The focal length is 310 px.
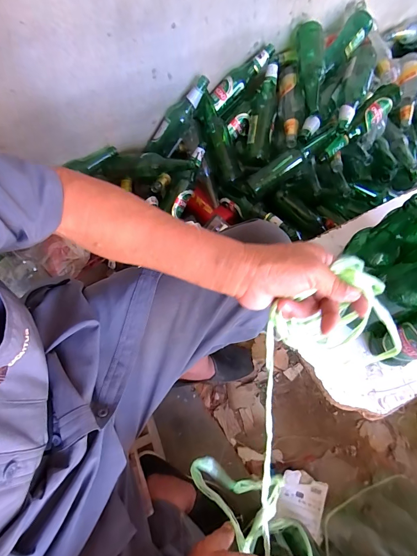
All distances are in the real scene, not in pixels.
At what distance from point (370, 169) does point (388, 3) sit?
46.4 centimetres

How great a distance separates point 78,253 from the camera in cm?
76.6

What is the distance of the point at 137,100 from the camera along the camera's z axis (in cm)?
76.4

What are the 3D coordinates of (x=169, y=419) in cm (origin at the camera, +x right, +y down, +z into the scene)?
(-9.5, 33.6, 72.9)

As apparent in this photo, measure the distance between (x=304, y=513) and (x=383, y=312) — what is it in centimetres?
57.3

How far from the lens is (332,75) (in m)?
0.87

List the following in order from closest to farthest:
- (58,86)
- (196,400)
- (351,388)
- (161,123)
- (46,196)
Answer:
(46,196) < (351,388) < (58,86) < (196,400) < (161,123)

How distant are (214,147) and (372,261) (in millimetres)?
614

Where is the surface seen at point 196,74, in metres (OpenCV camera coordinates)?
(-0.035, -0.527, 0.809)

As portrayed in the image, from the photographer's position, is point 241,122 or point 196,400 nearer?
point 196,400

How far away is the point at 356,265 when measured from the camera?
0.34 m

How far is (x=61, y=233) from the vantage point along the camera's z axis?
0.34m

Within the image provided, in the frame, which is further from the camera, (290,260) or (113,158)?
(113,158)

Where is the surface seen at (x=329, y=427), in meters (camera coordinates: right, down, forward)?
(0.290, 0.363, 0.769)

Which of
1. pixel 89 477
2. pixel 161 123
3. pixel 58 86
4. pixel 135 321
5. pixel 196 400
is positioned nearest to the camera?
pixel 89 477

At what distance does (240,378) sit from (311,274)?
54.5 centimetres

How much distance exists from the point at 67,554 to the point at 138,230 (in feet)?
1.14

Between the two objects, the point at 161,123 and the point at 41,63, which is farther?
the point at 161,123

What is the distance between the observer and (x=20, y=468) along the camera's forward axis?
0.26 metres

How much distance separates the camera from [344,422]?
77.2 cm

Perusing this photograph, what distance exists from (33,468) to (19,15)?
2.160 feet

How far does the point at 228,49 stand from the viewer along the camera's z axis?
79.5 centimetres

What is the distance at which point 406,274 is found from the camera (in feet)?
1.45
